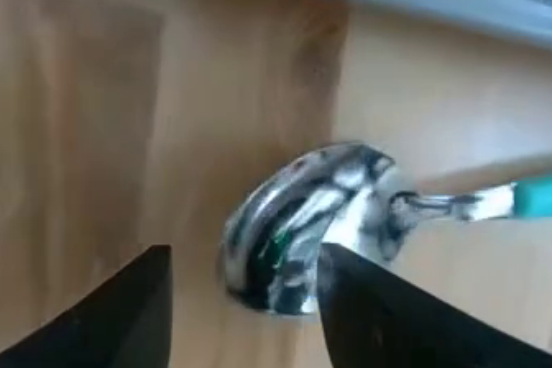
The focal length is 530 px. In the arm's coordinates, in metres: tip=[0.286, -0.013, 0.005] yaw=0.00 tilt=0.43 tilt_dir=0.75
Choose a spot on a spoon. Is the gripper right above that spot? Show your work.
Spoon: pixel (339, 197)
Going straight down, the gripper lands at: (251, 269)
Offset right in the picture ≈ 0.019 m
Offset up in the picture ≈ 0.014 m
Picture right, in the arm's axes = (cos(yaw), sin(yaw)) = (cos(0.00), sin(0.00)) = (1.000, 0.000)
Picture up, in the arm's axes = (-sin(yaw), cos(yaw)) = (0.000, 1.000)
Move = offset right * picture right + offset up * picture up = 0.019 * (1.000, 0.000) + 0.014 * (0.000, 1.000) = (0.019, 0.014) m
New position = tip + move = (0.286, -0.013) + (0.019, 0.014) = (0.305, 0.001) m
Distance to move = sqrt(0.019^2 + 0.014^2) = 0.024 m
Lined up (within 0.02 m)? 0.024 >= 0.02, so no
